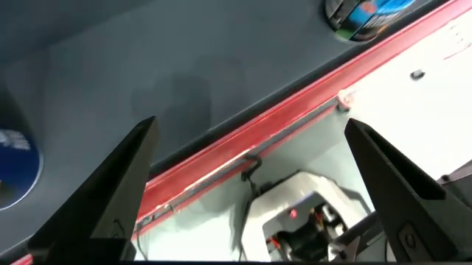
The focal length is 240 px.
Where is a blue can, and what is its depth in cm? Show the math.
Pixel: (20, 155)
Opposite edges: (21, 132), (21, 199)
Span in pixels = 199 - 132 = 67 px
Physical span: about 5.0 cm
Depth = focal length * physical span / span in pixels = 240 * 5.0 / 67 = 17.9 cm
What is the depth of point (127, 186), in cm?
9.1
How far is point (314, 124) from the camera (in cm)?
126.5
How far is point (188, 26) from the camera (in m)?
0.224
